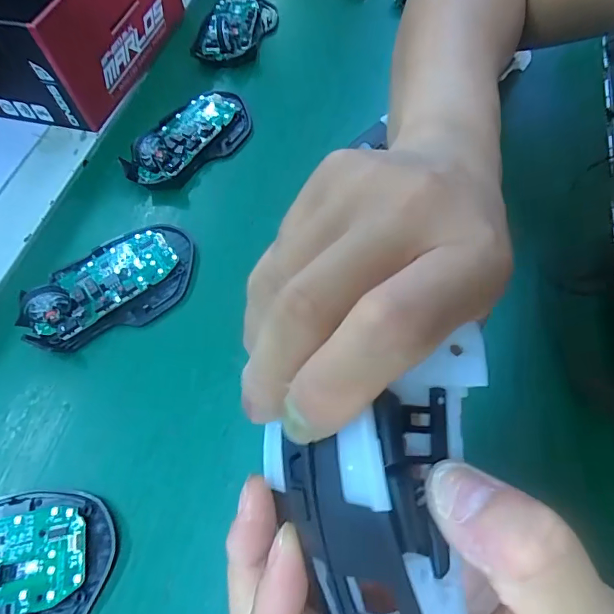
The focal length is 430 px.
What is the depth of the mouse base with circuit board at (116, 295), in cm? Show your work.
Edge pixels: (22, 337), (194, 250)
Physical span: about 12.9 cm
Apparent span = sqrt((194 - 22)^2 + (337 - 250)^2) = 193 px
Distance from the camera = focal length * physical span / apparent span = 430 * 12.9 / 193 = 28.7 cm
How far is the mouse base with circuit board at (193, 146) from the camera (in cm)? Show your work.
Edge pixels: (126, 177), (244, 105)
Physical span: about 11.2 cm
Apparent span = sqrt((244 - 126)^2 + (177 - 105)^2) = 138 px
Distance from the camera = focal length * physical span / apparent span = 430 * 11.2 / 138 = 34.9 cm
